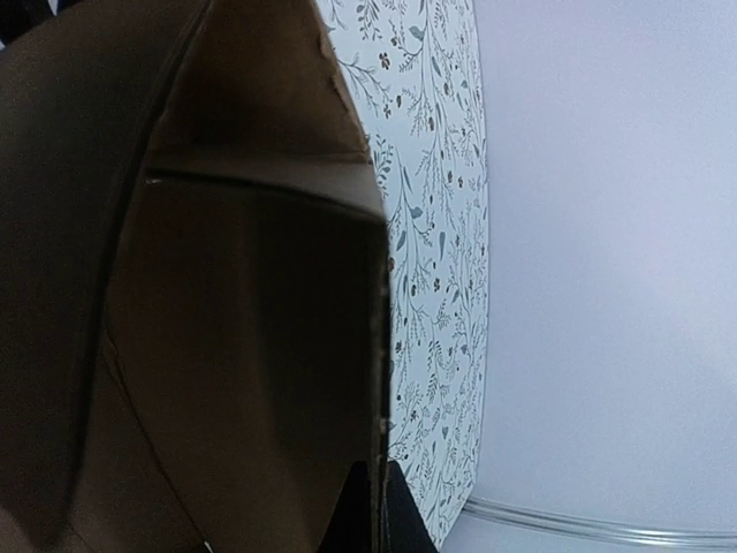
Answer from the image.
> Depth reading at pixel [218, 427], in millimeters? A rough figure will do. Number only.
155
> If you stretched a string from pixel [508, 525] straight to pixel [561, 436], how long would it be, in millimeters? A rough figure will do. Number only.
245
> Between pixel [542, 259] and pixel [143, 307], which is at greater depth?
pixel [542, 259]
> What's the depth of pixel [561, 436] in this frame, in millimeters? A rough figure will do. Number only.
612
